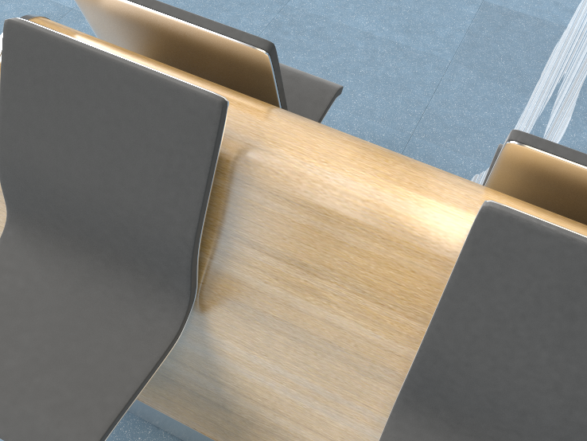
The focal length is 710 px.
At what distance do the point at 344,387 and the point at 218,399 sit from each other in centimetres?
33

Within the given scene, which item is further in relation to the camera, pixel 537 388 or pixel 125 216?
pixel 125 216

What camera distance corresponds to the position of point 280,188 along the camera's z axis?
135 cm

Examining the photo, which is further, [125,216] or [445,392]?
[125,216]

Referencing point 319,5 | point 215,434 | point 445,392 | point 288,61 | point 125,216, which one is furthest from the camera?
point 319,5

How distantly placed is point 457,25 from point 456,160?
808mm

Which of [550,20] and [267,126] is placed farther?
[550,20]

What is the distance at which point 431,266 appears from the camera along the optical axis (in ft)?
4.26

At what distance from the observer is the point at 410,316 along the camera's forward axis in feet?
4.47

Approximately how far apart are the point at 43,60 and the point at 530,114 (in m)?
1.50

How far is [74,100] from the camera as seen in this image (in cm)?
136

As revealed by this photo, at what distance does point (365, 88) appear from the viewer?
268 centimetres

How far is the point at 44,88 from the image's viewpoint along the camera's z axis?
54.1 inches

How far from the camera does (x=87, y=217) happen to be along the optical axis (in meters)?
1.48

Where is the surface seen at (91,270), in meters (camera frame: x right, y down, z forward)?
(-0.46, 0.11, 1.58)

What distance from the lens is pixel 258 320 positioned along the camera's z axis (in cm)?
151

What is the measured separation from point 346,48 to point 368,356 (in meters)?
1.69

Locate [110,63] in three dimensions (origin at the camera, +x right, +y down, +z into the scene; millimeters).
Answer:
(-340, -293, 1295)

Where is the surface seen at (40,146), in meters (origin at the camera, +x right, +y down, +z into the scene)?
(-0.52, -0.15, 1.44)

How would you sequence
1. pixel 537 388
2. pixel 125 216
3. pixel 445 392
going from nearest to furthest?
1. pixel 537 388
2. pixel 445 392
3. pixel 125 216

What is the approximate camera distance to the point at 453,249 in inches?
50.1

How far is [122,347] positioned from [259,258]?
1.16 ft

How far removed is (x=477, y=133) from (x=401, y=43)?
1.82ft
